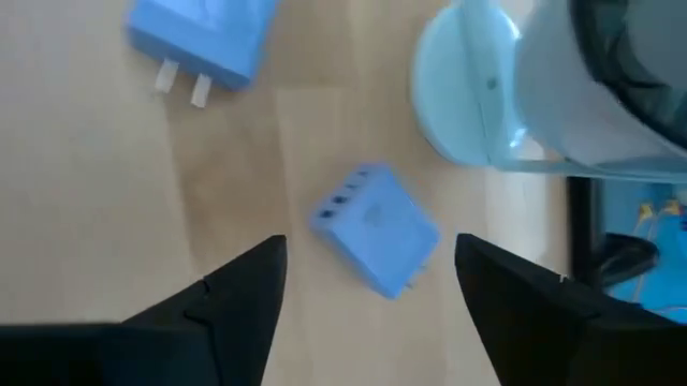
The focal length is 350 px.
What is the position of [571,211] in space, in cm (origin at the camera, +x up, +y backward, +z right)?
(-1.8, -29.0, 19.3)

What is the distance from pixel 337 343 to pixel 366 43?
166mm

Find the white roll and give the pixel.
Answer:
(558,87)

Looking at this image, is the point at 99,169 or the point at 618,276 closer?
the point at 99,169

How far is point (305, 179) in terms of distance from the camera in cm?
17.8

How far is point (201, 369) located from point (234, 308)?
13mm

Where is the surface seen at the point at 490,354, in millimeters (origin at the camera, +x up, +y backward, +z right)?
(-41, -87, 38)

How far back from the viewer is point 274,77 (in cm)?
16.7

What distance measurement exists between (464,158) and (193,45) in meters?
0.163

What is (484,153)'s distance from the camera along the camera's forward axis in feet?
0.743

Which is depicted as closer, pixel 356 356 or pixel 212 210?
pixel 212 210

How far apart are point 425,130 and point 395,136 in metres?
0.021

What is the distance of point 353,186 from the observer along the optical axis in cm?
17.4

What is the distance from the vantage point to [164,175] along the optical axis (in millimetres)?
147

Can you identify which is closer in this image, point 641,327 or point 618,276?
point 641,327

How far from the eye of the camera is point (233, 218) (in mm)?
162

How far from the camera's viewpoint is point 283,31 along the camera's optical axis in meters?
0.167

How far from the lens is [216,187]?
15.7cm
